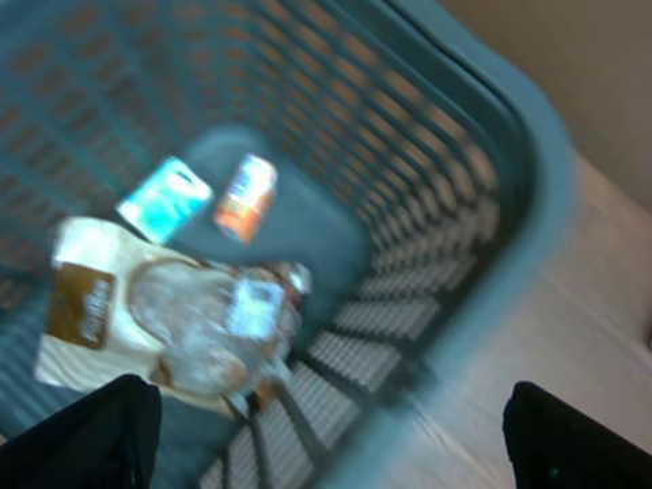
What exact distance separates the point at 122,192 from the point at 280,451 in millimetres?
279

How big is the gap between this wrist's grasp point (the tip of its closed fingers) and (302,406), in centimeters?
22.2

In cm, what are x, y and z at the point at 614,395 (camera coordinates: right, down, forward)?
(33.3, 17.5, 50.2)

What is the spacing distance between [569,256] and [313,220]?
320 millimetres

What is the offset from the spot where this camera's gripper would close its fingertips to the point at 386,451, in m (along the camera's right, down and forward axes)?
(0.027, 0.056, 0.094)

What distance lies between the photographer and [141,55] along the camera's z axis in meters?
0.313

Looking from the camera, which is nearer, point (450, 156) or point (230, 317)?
point (450, 156)

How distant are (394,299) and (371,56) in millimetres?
165

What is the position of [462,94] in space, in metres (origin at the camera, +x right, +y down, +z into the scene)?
(0.077, -0.085, 0.248)

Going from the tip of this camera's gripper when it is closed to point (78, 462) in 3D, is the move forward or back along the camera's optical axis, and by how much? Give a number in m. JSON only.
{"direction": "back", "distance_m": 0.025}

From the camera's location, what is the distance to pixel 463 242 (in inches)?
10.92

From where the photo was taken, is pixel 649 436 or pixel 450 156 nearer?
pixel 450 156

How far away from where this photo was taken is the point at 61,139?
1.014ft

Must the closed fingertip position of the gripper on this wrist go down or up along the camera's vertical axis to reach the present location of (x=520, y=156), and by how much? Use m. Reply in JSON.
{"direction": "up", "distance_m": 0.082}

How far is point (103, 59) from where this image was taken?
290 millimetres

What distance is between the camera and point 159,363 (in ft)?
1.296

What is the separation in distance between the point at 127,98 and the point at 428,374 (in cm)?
29.3

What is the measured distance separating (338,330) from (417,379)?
7.64 inches

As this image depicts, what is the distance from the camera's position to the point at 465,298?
215 millimetres

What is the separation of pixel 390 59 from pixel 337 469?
0.225m

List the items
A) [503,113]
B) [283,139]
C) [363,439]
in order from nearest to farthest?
1. [363,439]
2. [503,113]
3. [283,139]

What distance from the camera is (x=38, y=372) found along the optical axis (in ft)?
1.308

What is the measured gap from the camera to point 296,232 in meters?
0.459

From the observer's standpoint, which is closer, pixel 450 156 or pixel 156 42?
pixel 450 156

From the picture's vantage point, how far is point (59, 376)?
397 mm

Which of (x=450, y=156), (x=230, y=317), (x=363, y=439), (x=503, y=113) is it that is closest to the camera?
(x=363, y=439)

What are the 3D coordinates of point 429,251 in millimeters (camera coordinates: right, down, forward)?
(76, 5, 322)
